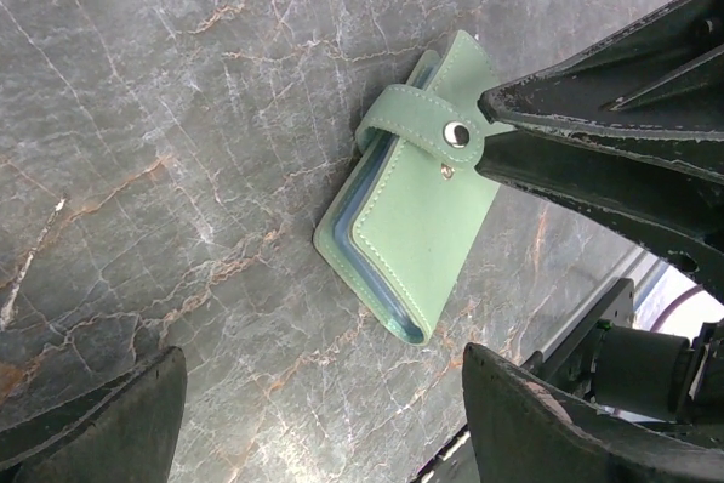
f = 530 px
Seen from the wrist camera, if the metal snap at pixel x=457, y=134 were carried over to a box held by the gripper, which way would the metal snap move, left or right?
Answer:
left
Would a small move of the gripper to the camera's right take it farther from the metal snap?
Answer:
no
